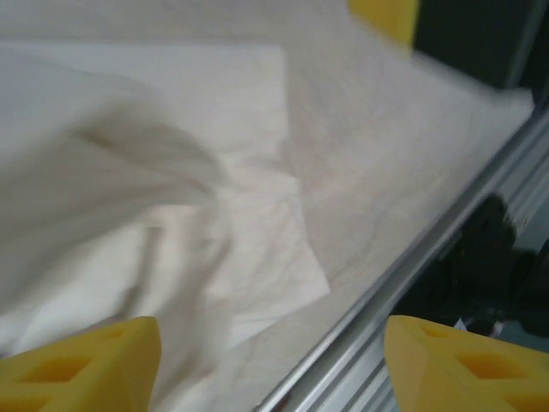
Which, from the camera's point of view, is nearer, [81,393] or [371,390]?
[81,393]

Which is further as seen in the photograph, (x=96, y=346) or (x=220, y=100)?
(x=220, y=100)

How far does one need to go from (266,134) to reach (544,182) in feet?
1.326

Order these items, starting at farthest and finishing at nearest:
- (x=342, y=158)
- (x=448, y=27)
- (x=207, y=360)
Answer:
1. (x=342, y=158)
2. (x=207, y=360)
3. (x=448, y=27)

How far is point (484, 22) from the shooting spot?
9.7 centimetres

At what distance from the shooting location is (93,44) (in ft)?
0.637

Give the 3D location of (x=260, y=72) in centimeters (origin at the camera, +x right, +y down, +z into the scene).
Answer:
(-0.7, -9.8, 24.4)

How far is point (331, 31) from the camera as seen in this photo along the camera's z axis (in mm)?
273

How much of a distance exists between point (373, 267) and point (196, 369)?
170mm

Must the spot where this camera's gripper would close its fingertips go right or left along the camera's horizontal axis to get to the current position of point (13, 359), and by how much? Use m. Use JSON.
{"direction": "left", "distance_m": 0.053}

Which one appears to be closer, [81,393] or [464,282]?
[81,393]

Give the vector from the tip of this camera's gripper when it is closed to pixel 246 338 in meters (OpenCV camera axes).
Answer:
(-0.017, 0.060, 0.150)

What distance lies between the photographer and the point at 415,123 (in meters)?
0.322

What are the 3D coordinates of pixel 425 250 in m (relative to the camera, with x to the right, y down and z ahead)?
(0.156, 0.043, 0.334)

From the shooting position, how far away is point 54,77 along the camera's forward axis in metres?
0.186

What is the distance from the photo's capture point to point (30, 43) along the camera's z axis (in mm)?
181

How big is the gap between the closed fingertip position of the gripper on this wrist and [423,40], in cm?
10.2

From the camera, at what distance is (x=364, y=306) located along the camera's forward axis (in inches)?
11.72

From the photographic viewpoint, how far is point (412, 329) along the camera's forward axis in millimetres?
80

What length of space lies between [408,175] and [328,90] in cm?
11.6

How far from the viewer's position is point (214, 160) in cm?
22.9

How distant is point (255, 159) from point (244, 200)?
0.031m

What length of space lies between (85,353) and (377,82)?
300 millimetres

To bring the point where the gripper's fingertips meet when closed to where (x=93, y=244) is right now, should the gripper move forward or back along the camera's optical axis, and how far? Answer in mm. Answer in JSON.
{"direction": "forward", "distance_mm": 101}

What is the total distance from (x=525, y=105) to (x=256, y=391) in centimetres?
44.9

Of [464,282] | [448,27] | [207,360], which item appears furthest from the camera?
[464,282]

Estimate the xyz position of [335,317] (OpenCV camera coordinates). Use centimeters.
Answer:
(5.6, 9.2, 28.2)
